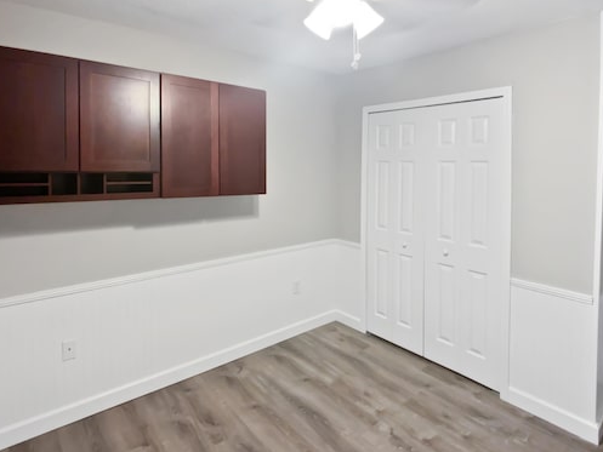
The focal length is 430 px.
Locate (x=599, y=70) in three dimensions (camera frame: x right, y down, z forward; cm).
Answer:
(163, -84, 231)

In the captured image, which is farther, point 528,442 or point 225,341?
point 225,341

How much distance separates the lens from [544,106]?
256 centimetres

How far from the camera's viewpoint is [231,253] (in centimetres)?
339

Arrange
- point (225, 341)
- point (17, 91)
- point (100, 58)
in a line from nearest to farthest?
point (17, 91) < point (100, 58) < point (225, 341)

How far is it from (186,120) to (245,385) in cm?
187

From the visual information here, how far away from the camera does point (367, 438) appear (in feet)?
8.05

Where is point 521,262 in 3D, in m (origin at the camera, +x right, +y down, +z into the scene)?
(1.43, 0.24, 2.72)

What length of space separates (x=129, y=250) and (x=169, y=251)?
277 mm

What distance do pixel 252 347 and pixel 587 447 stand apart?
7.82ft

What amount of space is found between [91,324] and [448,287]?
2.48m

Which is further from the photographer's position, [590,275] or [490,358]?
[490,358]

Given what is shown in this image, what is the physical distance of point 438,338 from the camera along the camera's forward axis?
10.8ft

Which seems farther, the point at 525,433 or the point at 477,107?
the point at 477,107

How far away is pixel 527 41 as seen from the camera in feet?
8.62

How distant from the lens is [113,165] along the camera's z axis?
8.17ft

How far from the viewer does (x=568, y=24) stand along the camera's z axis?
243cm

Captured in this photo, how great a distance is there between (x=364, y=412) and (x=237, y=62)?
2670 millimetres

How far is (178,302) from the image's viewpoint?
3.11 meters

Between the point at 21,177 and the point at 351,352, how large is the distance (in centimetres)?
263

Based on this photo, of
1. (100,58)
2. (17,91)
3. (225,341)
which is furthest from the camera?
(225,341)

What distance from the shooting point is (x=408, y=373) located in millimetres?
3188

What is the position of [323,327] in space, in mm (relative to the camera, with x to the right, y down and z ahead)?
(213, 981, 4068)
